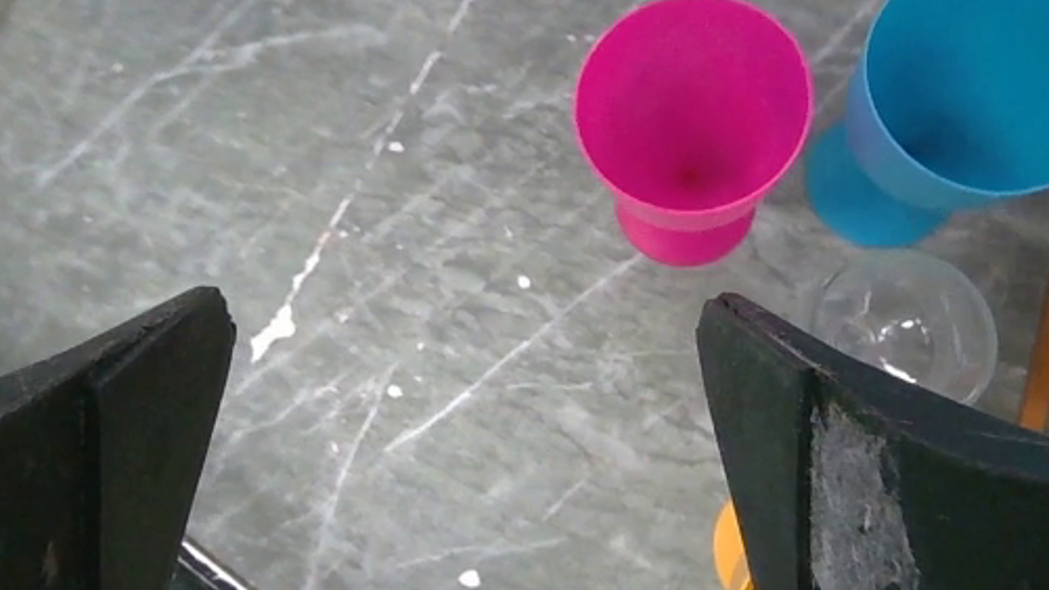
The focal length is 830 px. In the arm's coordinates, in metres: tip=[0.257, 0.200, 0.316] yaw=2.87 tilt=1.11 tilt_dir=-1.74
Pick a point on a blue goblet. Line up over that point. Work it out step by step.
Blue goblet: at (983, 86)
Going straight down, the gripper lands at: (613, 357)
Offset right in the image: about 0.163 m
Offset up in the image: about 0.105 m
Image right, in the arm's axes = (cos(yaw), sin(yaw)) = (cos(2.87), sin(2.87)) = (-0.963, 0.268)
Image up, in the arm's axes = (-sin(yaw), cos(yaw)) = (-0.268, -0.963)
Move = offset right * image right + offset up * image up = 0.163 * (-0.963, 0.268) + 0.105 * (-0.268, -0.963) = (-0.185, -0.057) m
New position = tip + move = (0.257, 0.200) + (-0.185, -0.057) = (0.072, 0.143) m
Distance to move = sqrt((-0.185)^2 + (-0.057)^2) = 0.194 m
Already lined up (within 0.02 m)? 0.194 >= 0.02, so no
